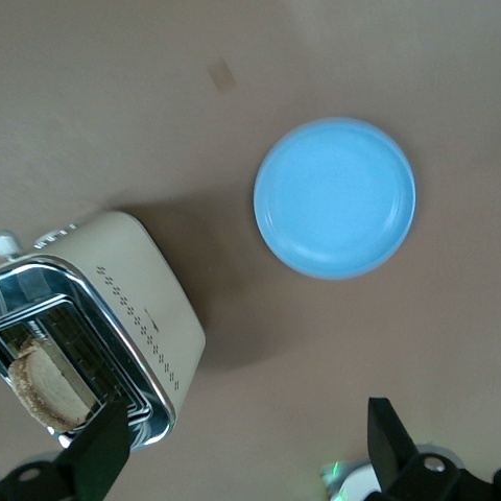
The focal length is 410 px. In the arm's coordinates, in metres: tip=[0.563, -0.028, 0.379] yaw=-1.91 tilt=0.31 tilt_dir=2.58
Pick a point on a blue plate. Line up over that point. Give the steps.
Blue plate: pixel (334, 185)
Going straight down, the gripper lands at: (288, 190)
Gap right in the picture ≈ 0.058 m
Gap up in the picture ≈ 0.007 m
Picture right, in the arm's axes = (cos(yaw), sin(yaw)) = (cos(-1.91), sin(-1.91)) = (-0.333, -0.943)
Picture up, in the arm's axes = (-sin(yaw), cos(yaw)) = (0.943, -0.333)
Move = gap right · picture right + gap up · picture up = 0.058 · (-0.333, -0.943) + 0.007 · (0.943, -0.333) = (-0.013, -0.057) m
New position = tip + move = (0.563, -0.028) + (-0.013, -0.057) = (0.550, -0.085) m
Distance to move = √((-0.013)² + (-0.057)²) = 0.058 m
Lined up already (within 0.02 m)? 0.058 ≥ 0.02, so no
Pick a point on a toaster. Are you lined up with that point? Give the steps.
Toaster: pixel (96, 292)
Going straight down, the gripper lands at: (288, 190)
Gap right in the picture ≈ -0.183 m
Gap up in the picture ≈ -0.061 m
Picture right, in the arm's axes = (cos(yaw), sin(yaw)) = (cos(-1.91), sin(-1.91)) = (-0.333, -0.943)
Picture up, in the arm's axes = (-sin(yaw), cos(yaw)) = (0.943, -0.333)
Move = gap right · picture right + gap up · picture up = -0.183 · (-0.333, -0.943) + (-0.061) · (0.943, -0.333) = (0.003, 0.193) m
New position = tip + move = (0.563, -0.028) + (0.003, 0.193) = (0.566, 0.165) m
Distance to move = √(0.003² + 0.193²) = 0.193 m
Lined up (within 0.02 m)? 0.193 ≥ 0.02, so no
